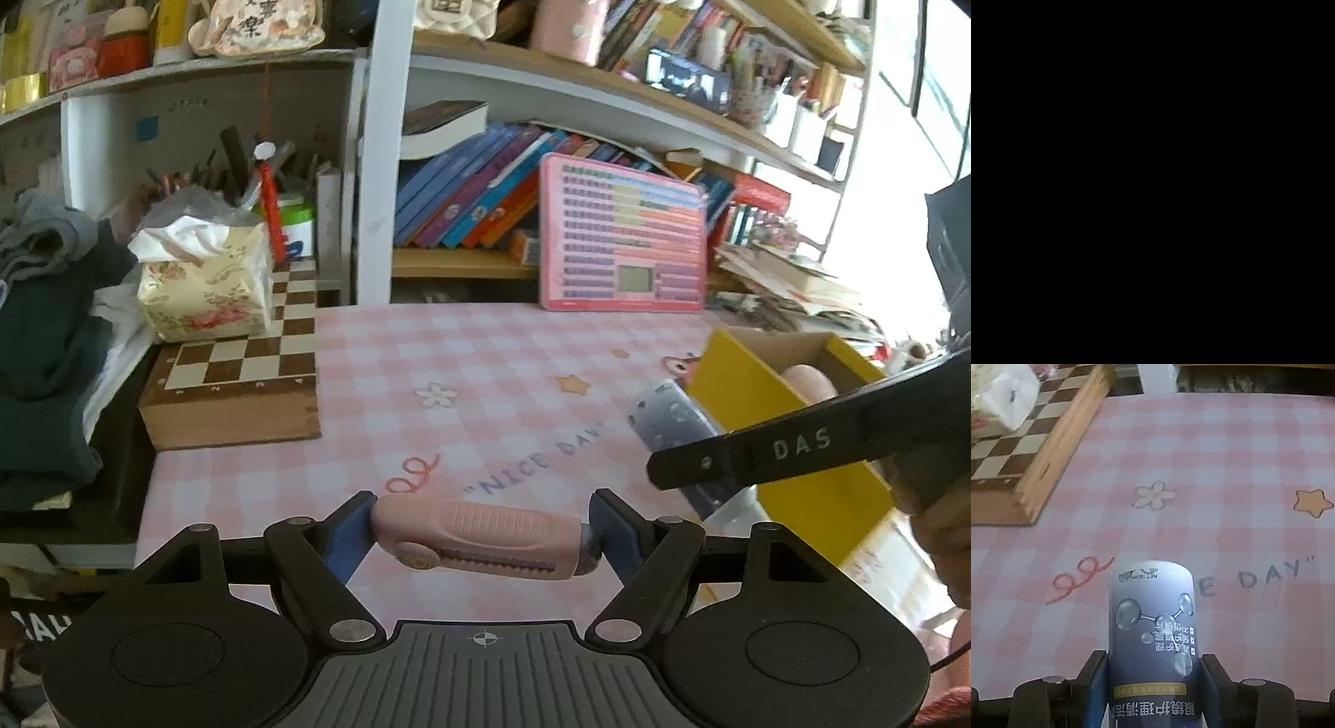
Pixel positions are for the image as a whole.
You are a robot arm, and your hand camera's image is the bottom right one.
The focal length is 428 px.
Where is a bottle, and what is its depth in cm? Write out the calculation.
Location: (1154, 638)
Edge pixels: (1109, 669), (1199, 668)
Size in the image = sqrt((1199 - 1109)^2 + (669 - 668)^2) = 90 px
Physical size ≈ 2.8 cm
Distance = focal length * physical size / size in the image = 428 * 2.8 / 90 = 13.3 cm
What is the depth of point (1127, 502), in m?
0.38
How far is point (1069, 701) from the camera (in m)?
0.10
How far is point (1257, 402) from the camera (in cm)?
45.4
